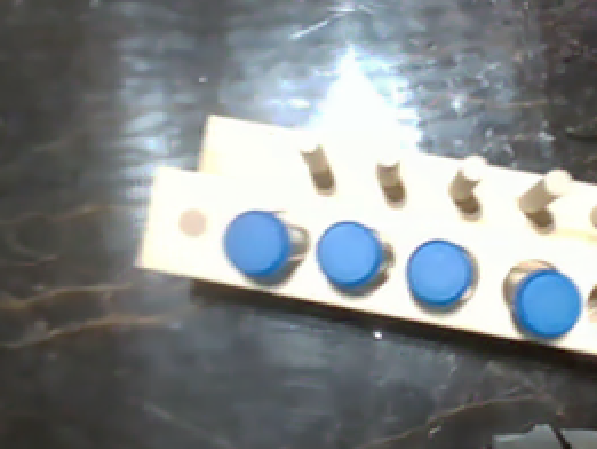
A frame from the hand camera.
Can you estimate how far the spot at pixel (476, 193) is from the spot at pixel (362, 124)?
[A] 2 inches
[B] 5 inches
[C] 10 inches
[A] 2 inches
Estimate the camera's range to the spot at pixel (362, 124).
[A] 17 inches
[B] 10 inches
[C] 30 inches
[A] 17 inches
What's the depth of the spot at pixel (499, 53) in this frame?
[A] 8 inches
[B] 17 inches
[C] 33 inches
[B] 17 inches
what is distance between the spot at pixel (156, 310) and the spot at pixel (364, 372)
A rough figure will do.
4 inches
How far is it from the spot at pixel (245, 124) over to the spot at pixel (92, 308)?
[A] 2 inches
[B] 4 inches
[B] 4 inches
